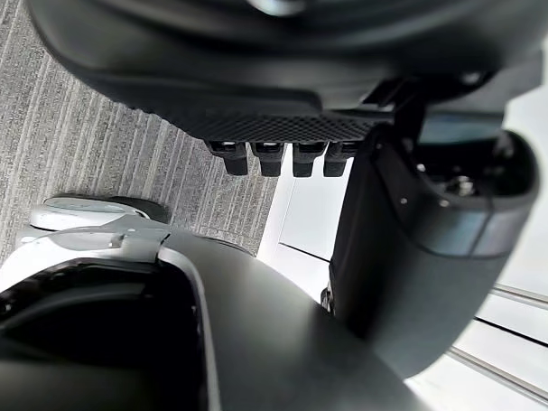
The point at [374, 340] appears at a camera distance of 6.0 centimetres.
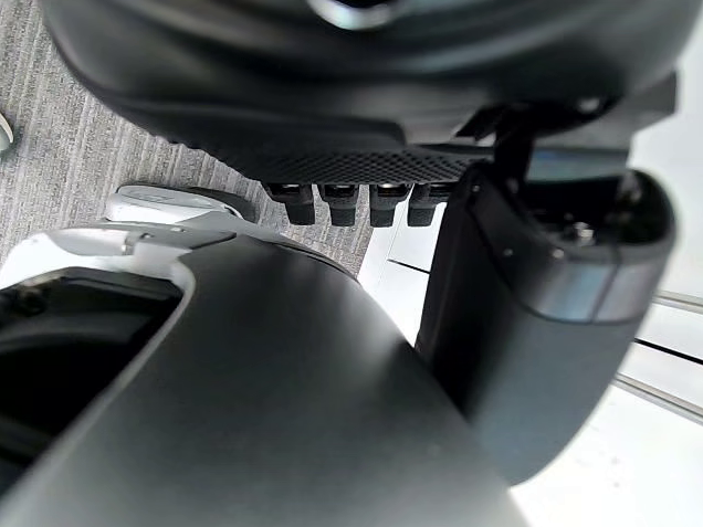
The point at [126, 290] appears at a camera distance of 7.4 centimetres.
